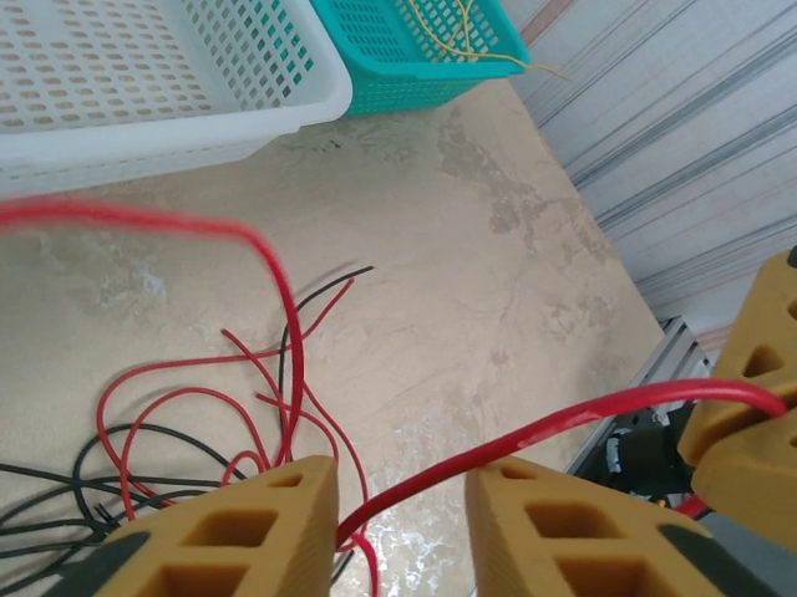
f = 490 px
**Sliding the white basket seen at x=122, y=90 straight sideways out of the frame, which way is the longer trip, left or right?**
right

**Compared with the spot now at the image centre, does the white basket seen at x=122, y=90 slip out of the picture earlier or later when the camera turns left?**
later

